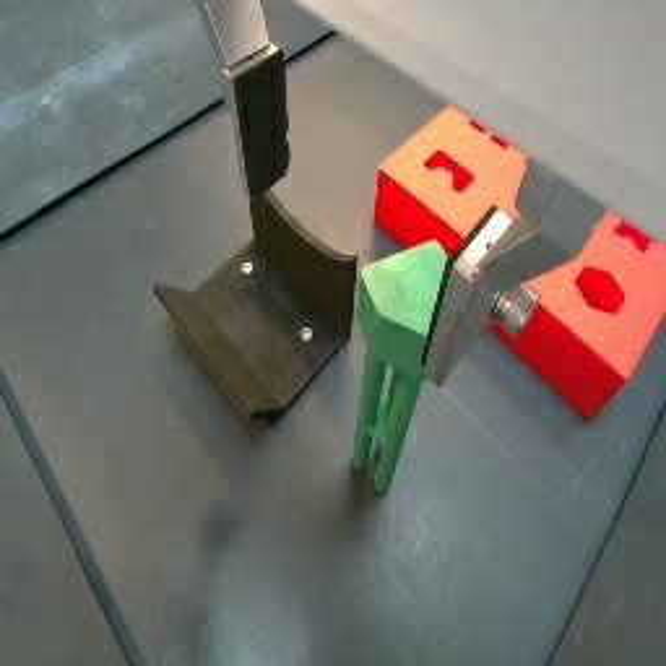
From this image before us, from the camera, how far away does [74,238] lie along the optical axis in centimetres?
39.1

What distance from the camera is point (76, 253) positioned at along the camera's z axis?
0.383 meters

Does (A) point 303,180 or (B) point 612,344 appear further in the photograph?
(A) point 303,180

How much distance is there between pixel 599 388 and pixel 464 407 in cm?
9.4

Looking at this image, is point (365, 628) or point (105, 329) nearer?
point (365, 628)

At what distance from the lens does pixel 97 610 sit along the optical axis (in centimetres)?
24.2

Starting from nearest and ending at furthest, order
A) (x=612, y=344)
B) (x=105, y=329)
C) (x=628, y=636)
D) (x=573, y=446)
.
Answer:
(x=628, y=636) → (x=612, y=344) → (x=573, y=446) → (x=105, y=329)

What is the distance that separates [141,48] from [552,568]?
53.1 centimetres

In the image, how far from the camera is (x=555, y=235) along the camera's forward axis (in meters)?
0.086

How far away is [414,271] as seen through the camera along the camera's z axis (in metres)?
0.178

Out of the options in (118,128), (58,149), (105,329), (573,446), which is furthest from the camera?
(118,128)

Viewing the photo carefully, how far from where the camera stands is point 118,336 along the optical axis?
0.342 m

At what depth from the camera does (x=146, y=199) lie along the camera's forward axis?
1.364 feet

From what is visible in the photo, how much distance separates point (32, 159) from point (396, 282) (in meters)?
0.402

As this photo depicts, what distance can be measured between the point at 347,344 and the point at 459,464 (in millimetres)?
112

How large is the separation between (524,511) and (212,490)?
220 millimetres

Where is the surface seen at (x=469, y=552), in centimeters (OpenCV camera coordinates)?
(9.7, 11.1, 27.1)

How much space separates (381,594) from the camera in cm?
25.9

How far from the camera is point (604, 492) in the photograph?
0.289m

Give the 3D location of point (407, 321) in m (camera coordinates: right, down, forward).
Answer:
(0.034, -0.004, 0.167)

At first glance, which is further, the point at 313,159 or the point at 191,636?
the point at 313,159

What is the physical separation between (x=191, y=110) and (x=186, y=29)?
2.74 inches

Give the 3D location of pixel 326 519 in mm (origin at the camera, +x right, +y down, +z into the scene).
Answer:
(1, 96, 279)
